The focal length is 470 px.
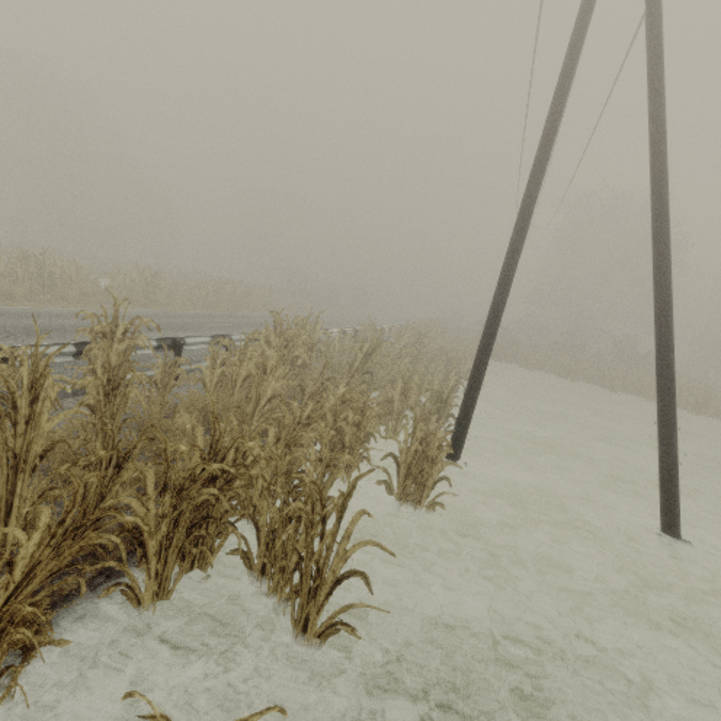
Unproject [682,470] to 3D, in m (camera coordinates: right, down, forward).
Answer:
(10.35, 3.61, 15.87)

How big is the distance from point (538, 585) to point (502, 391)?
61.9ft

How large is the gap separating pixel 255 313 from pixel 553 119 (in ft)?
72.7

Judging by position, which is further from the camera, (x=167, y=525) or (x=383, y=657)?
(x=383, y=657)

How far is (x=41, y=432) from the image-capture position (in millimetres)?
3626

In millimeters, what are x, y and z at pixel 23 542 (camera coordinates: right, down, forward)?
(-2121, 1151, 2709)

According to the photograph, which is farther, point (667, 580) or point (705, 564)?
point (705, 564)

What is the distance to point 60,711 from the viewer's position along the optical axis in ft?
9.77

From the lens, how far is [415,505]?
712 cm

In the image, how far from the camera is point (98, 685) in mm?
3247

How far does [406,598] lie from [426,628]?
1.55ft

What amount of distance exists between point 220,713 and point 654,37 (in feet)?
35.2

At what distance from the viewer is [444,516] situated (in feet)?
25.5

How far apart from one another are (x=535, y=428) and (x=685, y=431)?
1198 centimetres

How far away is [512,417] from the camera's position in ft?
60.2

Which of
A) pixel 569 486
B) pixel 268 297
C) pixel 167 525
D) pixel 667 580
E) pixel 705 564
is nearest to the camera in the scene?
pixel 167 525

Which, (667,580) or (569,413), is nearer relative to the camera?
(667,580)

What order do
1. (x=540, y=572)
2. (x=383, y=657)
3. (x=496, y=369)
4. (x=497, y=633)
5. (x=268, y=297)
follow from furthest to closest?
(x=268, y=297) → (x=496, y=369) → (x=540, y=572) → (x=497, y=633) → (x=383, y=657)

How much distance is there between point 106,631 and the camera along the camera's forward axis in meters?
3.65
